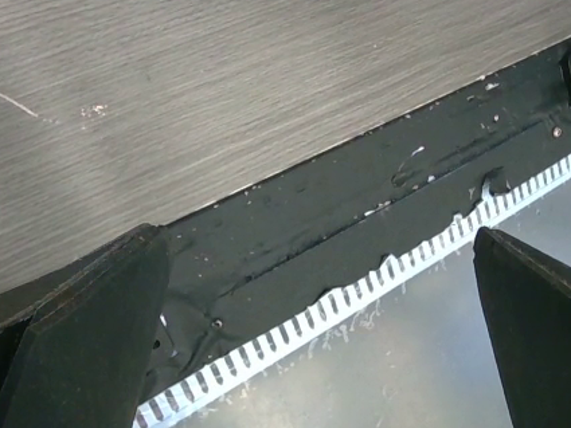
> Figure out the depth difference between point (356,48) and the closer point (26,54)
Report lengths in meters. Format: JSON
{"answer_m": 0.078}
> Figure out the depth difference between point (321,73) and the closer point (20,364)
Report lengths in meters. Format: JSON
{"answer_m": 0.289}
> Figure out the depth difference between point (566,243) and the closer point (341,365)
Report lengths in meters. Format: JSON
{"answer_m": 0.083}
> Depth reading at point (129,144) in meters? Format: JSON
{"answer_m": 0.331}
